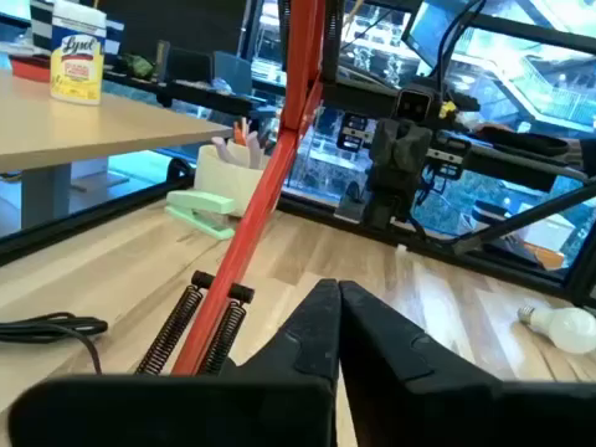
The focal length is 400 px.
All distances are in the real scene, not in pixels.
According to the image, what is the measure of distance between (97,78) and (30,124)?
14.80 inches

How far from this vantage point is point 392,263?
0.665 m

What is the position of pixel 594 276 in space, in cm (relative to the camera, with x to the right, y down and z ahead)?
(50.8, 9.1, 69.4)

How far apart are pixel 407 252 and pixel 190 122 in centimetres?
66.8

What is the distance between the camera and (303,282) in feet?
1.721

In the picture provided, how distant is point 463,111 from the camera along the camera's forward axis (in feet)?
2.163

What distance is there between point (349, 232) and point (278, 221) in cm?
14.0

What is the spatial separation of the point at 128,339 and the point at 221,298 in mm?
200

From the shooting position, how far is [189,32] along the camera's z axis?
309.7cm

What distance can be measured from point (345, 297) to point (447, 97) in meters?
0.632

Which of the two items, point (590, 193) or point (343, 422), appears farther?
point (590, 193)

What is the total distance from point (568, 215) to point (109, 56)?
2190 mm

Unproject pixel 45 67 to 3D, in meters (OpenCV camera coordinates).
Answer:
(-0.711, -0.438, 1.108)

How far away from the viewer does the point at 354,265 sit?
2.034ft

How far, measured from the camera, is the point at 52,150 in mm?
562

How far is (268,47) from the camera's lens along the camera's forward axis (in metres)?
3.211

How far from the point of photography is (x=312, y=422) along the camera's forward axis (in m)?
0.035

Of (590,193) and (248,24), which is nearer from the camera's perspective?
(590,193)

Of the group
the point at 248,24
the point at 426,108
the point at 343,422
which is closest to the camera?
the point at 343,422

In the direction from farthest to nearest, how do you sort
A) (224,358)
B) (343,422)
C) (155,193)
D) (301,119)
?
1. (155,193)
2. (343,422)
3. (301,119)
4. (224,358)

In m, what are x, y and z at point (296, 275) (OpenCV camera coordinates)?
(-0.003, 0.070, 0.542)

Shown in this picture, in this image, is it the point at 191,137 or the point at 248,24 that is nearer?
the point at 191,137

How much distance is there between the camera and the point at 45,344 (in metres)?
0.316
